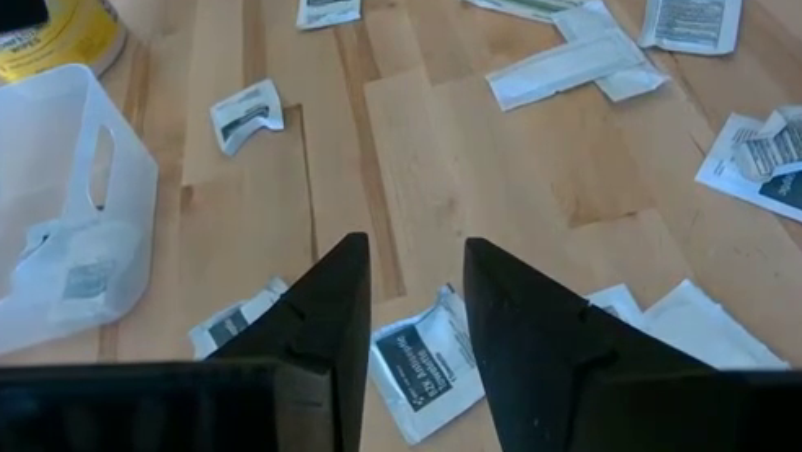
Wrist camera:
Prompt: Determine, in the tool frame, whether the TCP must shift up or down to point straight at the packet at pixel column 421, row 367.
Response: down

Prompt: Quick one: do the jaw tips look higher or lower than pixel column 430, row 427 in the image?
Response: higher

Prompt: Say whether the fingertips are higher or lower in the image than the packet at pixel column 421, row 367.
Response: higher

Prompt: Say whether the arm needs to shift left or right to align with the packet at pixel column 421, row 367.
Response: right

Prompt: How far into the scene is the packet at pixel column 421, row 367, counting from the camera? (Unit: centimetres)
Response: 24.3

